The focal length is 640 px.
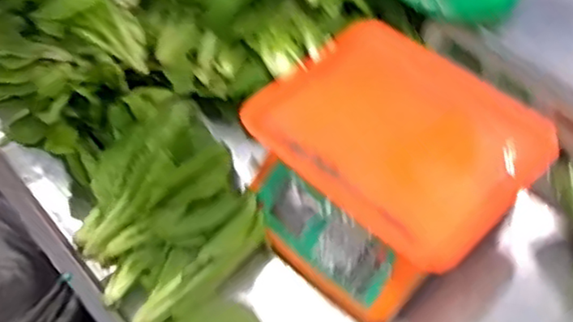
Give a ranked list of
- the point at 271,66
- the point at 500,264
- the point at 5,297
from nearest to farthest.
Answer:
the point at 500,264, the point at 271,66, the point at 5,297

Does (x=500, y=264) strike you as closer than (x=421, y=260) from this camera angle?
No

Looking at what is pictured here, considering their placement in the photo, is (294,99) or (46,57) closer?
(294,99)

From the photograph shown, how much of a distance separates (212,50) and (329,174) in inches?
11.28

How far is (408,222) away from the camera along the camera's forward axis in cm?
68.6

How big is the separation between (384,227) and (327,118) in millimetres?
147

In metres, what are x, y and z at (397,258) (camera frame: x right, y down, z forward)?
(0.120, 0.105, 0.678)

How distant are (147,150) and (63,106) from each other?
0.162 meters

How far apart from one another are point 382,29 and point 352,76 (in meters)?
0.080

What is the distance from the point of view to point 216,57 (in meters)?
0.910

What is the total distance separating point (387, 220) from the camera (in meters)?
0.696

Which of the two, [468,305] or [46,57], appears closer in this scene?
[468,305]

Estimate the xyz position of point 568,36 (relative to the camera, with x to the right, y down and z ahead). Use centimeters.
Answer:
(47.7, -21.3, 102.4)

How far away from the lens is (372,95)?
74.9cm

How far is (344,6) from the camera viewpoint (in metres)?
0.878

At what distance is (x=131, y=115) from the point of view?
2.802ft

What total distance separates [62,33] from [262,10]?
0.260m

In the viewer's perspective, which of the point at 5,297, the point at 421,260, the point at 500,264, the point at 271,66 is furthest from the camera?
the point at 5,297

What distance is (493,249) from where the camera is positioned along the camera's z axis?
2.477 ft

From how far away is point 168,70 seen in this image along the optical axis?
93.1cm

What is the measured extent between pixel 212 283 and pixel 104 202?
0.167 m

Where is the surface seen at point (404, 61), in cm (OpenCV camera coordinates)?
(14.3, -12.2, 76.3)

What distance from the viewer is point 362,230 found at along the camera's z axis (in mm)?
704
